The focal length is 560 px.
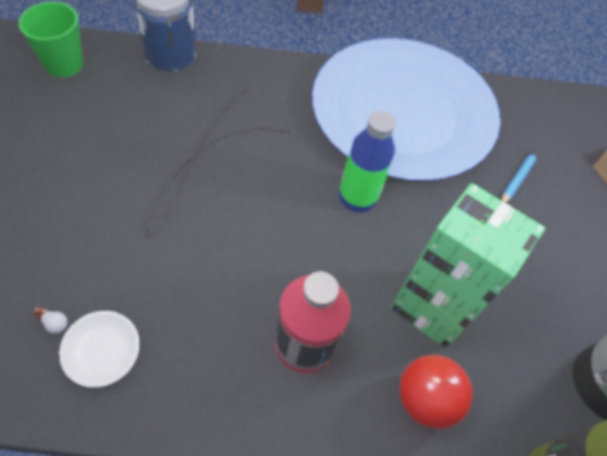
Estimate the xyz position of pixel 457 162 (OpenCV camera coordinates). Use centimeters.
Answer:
(20.4, -8.9, 76.1)

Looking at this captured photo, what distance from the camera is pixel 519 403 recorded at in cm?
62.3

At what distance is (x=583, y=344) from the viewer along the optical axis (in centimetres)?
66.5

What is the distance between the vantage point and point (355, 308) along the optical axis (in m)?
0.659

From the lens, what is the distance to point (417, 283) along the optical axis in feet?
1.929

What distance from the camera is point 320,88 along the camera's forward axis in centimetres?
80.3

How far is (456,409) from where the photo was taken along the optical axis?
55.4 centimetres

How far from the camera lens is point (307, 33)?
217.1cm

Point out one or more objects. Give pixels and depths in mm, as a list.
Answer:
- plate (420, 100): 832 mm
- box (466, 264): 515 mm
- bulb (51, 319): 590 mm

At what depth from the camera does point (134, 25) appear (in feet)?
6.916

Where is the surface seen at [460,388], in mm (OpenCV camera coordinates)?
(151, 155, 559)
